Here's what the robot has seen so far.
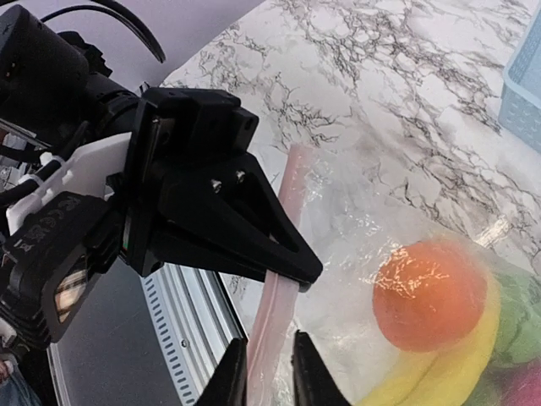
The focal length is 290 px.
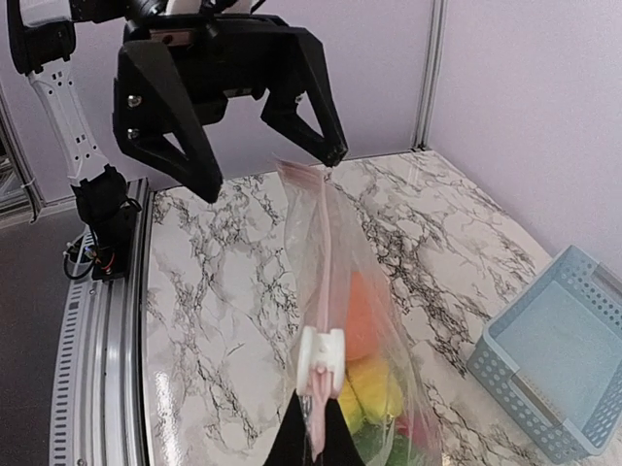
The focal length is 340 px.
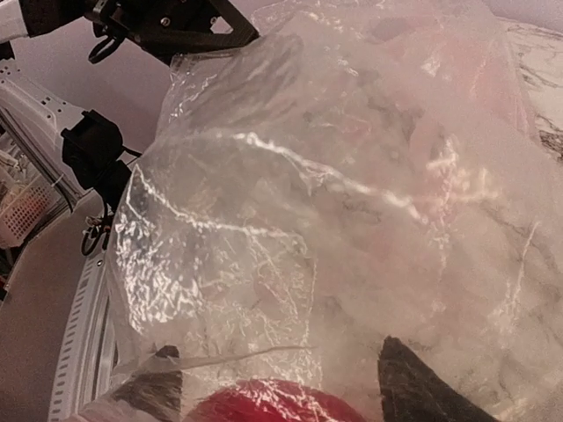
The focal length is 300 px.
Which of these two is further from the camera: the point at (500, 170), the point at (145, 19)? point at (500, 170)
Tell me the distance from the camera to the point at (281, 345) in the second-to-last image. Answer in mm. 411
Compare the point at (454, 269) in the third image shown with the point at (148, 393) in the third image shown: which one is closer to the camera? point at (148, 393) in the third image shown
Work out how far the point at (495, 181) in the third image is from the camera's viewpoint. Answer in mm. 191
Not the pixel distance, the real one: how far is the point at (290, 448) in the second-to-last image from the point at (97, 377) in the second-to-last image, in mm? 424
